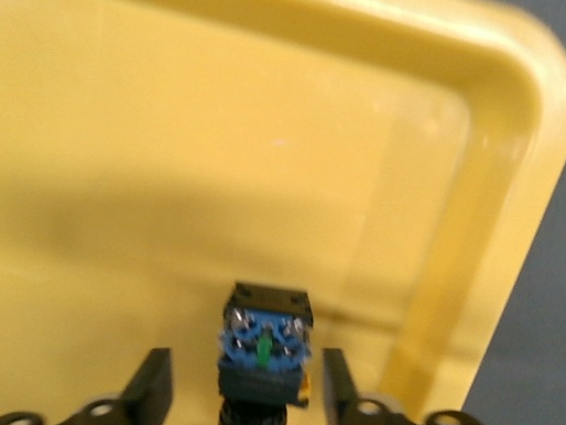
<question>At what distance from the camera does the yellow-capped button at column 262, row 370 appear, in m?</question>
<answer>0.164m</answer>
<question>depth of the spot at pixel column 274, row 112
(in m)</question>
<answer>0.174m</answer>
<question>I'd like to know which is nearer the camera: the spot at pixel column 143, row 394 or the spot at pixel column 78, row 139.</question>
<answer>the spot at pixel column 143, row 394</answer>
